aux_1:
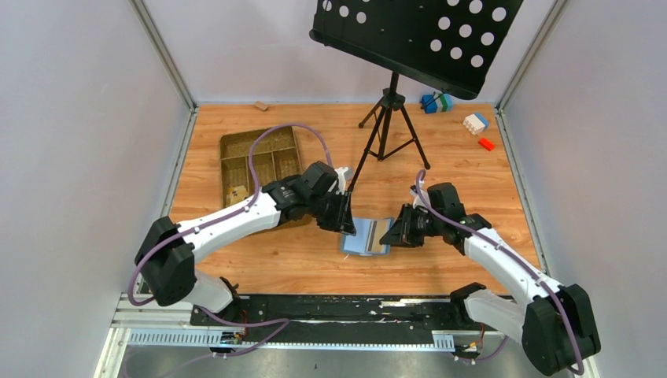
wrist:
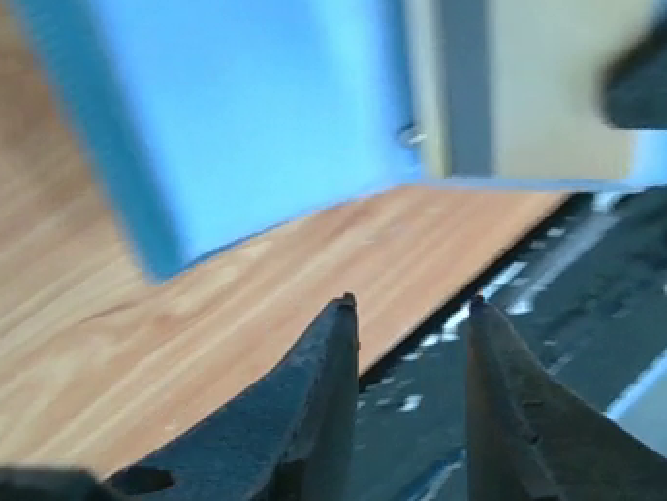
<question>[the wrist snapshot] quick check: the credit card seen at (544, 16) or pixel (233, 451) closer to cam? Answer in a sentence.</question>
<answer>From the camera's viewpoint, the closer of the credit card seen at (544, 16) and pixel (233, 451) is pixel (233, 451).</answer>
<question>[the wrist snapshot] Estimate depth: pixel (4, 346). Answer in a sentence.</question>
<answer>Pixel (4, 346) sits 25.0 cm from the camera.</answer>
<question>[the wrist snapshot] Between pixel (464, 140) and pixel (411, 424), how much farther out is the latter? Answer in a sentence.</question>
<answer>The front-to-back separation from pixel (464, 140) back to pixel (411, 424) is 13.8 cm.</answer>
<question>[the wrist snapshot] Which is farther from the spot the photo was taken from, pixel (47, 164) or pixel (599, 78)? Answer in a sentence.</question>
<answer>Out of pixel (47, 164) and pixel (599, 78), the one further from the camera is pixel (47, 164).</answer>
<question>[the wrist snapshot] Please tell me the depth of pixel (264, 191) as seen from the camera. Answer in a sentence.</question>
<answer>The z-distance from the camera to pixel (264, 191) is 20.7 cm.</answer>
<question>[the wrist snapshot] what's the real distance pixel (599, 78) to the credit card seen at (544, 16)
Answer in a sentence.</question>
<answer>The distance from pixel (599, 78) to the credit card seen at (544, 16) is 2.0 cm.</answer>
